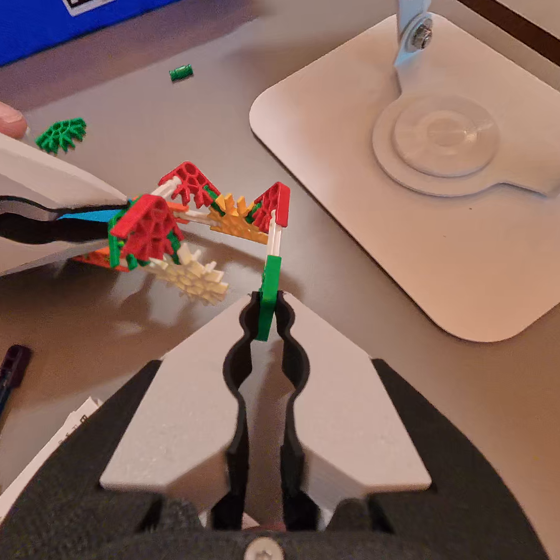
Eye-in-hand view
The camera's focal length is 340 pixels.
Who is nearer to the camera, the spot at pixel column 201, row 28 or the spot at pixel column 552, row 426? Answer in a sentence.
Between the spot at pixel column 201, row 28 and the spot at pixel column 552, row 426, the lens is nearest to the spot at pixel column 552, row 426.
Quick one: the spot at pixel column 81, row 30 nearer the lens than the spot at pixel column 64, row 455? Return a boolean.
false
From the camera, how far is the spot at pixel column 176, row 351? Measure in mm. Answer in a sentence.
The spot at pixel column 176, row 351 lies at roughly 93 mm from the camera.
How far off is the spot at pixel column 155, row 500 from whoever took this picture? Measure in mm. Answer in a sentence.
The spot at pixel column 155, row 500 is at a depth of 54 mm.
Find the distance between the spot at pixel column 541, row 458 and the camera. Measure in mm. Answer in a sentence.
The depth of the spot at pixel column 541, row 458 is 147 mm.
